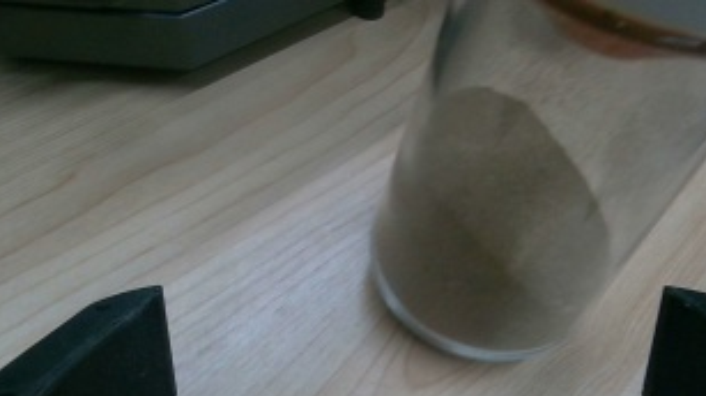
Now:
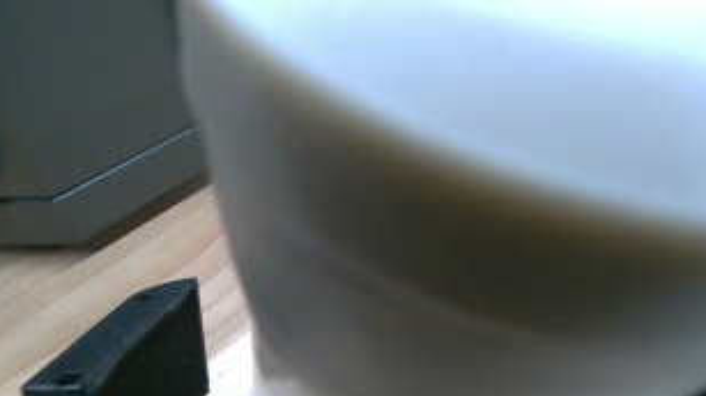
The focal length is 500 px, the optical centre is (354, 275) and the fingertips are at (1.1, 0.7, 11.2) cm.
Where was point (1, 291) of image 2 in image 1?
[118, 112]
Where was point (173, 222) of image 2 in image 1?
[277, 66]
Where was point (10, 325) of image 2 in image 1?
[129, 140]
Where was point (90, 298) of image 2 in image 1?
[198, 126]
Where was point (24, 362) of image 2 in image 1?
[146, 169]
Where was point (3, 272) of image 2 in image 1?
[119, 97]
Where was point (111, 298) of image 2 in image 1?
[217, 126]
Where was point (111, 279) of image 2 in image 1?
[217, 111]
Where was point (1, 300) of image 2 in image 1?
[119, 119]
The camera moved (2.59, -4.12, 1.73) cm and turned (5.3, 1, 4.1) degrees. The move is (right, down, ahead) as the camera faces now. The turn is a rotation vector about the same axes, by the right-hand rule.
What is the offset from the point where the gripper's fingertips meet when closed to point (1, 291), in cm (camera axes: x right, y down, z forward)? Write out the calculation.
Same point in image 1: (118, 112)
Lens distortion: small
Corrected for the turn = (118, 112) rotated by (-5.3, -1, -4.1) degrees = (104, 178)
Parallax in y = 178 - 291 = -113 px
Pixels from centre = 178 - 275 = -97 px
Depth = (focal length * move down - pixels from centre * move ahead) / parallax = (500 * (-4.12) - (-97) * 1.73) / (-113) = (-2060 - (-167.81)) / (-113) = -1892.19 / (-113) = 16.7 cm
Right of the camera = (x - centre x) * depth / focal length = (1 - 354) * 16.7 / 500 = -11.8 cm
Down from the camera = (y - centre y) * depth / focal length = (291 - 275) * 16.7 / 500 = 0.5 cm
From the fingertips = (right, down, depth) - fingertips = (-11.8, 0.5, 16.7) - (1.1, 0.7, 11.2) = (-12.9, -0.2, 5.5) cm
Between the fingers? no
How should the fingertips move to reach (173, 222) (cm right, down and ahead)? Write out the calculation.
Same point in image 1: (277, 66)
Lens distortion: small
Corrected for the turn = (277, 66) rotated by (-5.3, -1, -4.1) degrees = (258, 124)
Parallax in y = 124 - 222 = -98 px
Pixels from centre = 124 - 275 = -151 px
Depth = (focal length * move down - pixels from centre * move ahead) / parallax = (500 * (-4.12) - (-151) * 1.73) / (-98) = (-2060 - (-261.23)) / (-98) = -1798.77 / (-98) = 18.4 cm
Right of the camera = (x - centre x) * depth / focal length = (173 - 354) * 18.4 / 500 = -6.7 cm
Down from the camera = (y - centre y) * depth / focal length = (222 - 275) * 18.4 / 500 = -2.0 cm
From the fingertips = (right, down, depth) - fingertips = (-6.7, -2.0, 18.4) - (1.1, 0.7, 11.2) = (-7.8, -2.7, 7.2) cm
Between the fingers? no
